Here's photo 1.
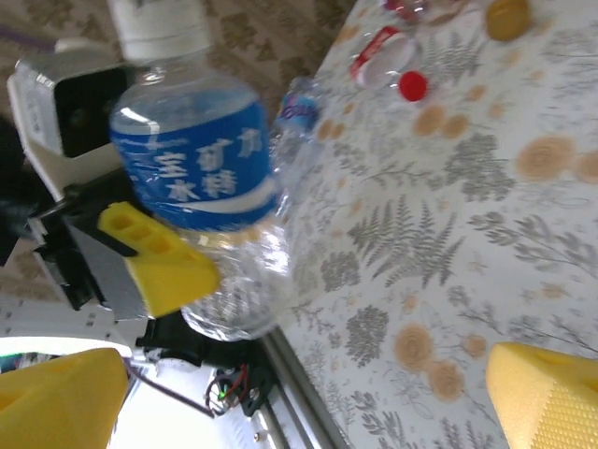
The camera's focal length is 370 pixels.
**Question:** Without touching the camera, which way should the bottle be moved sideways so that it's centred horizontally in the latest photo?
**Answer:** right

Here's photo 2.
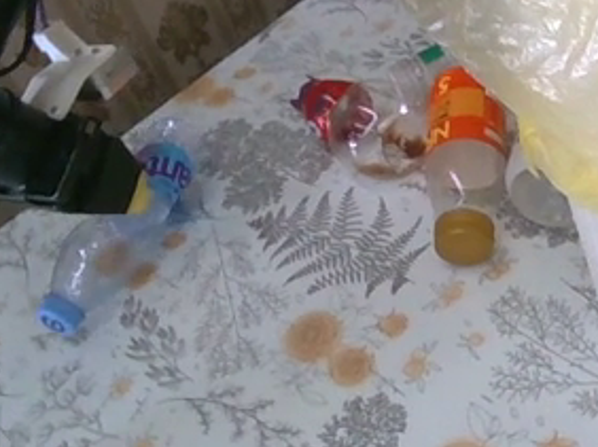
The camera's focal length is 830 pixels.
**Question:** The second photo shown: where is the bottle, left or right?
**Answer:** left

